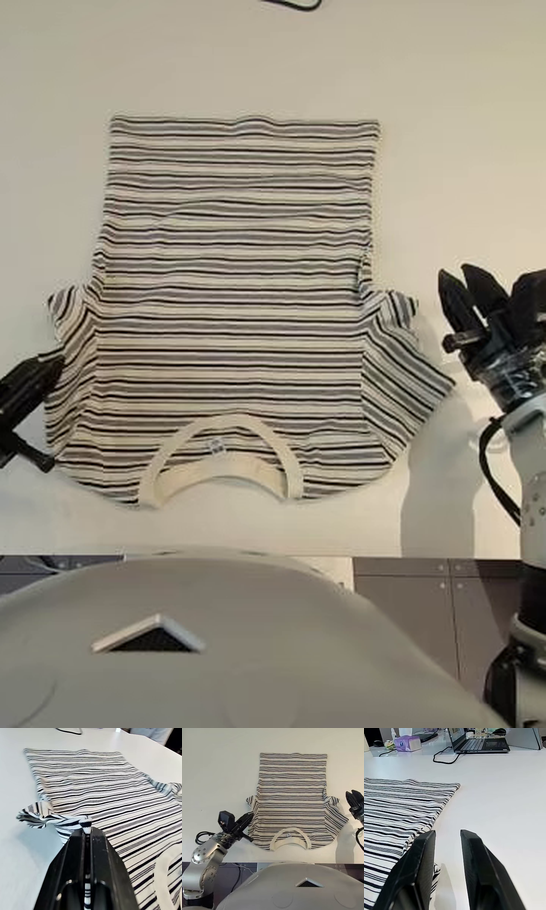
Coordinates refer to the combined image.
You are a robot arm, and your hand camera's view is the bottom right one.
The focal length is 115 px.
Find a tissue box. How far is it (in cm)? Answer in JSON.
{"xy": [408, 743], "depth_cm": 62.0}
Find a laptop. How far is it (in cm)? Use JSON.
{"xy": [480, 741], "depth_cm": 66.6}
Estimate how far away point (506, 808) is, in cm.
23.3
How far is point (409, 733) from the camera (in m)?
0.643
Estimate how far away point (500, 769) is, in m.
0.378
